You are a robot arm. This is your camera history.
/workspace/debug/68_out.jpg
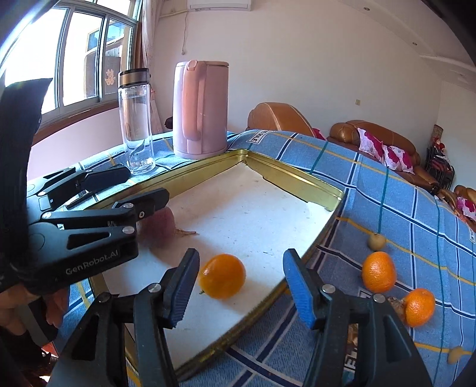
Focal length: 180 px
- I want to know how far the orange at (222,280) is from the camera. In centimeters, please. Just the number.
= 13.1
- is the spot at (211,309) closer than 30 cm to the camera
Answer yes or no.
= Yes
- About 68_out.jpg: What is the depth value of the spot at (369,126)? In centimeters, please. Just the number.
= 201.5
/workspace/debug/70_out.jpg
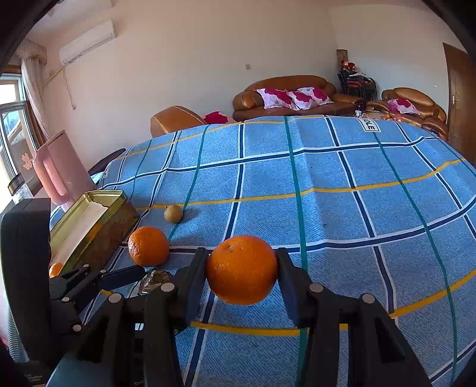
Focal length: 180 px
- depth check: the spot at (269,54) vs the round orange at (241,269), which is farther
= spot at (269,54)
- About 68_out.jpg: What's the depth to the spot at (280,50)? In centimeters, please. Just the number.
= 168.3
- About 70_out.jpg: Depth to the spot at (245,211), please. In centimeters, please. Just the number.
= 21.9
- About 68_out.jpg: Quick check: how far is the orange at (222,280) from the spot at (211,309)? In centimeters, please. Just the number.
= 3.2
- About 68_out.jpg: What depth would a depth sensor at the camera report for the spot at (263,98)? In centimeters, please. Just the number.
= 210.4
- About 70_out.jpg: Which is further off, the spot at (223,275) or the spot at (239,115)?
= spot at (239,115)
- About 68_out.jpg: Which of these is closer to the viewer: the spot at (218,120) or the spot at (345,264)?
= spot at (345,264)
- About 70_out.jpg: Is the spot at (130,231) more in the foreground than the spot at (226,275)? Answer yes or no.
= No
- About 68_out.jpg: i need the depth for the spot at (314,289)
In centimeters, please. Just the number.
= 7.5
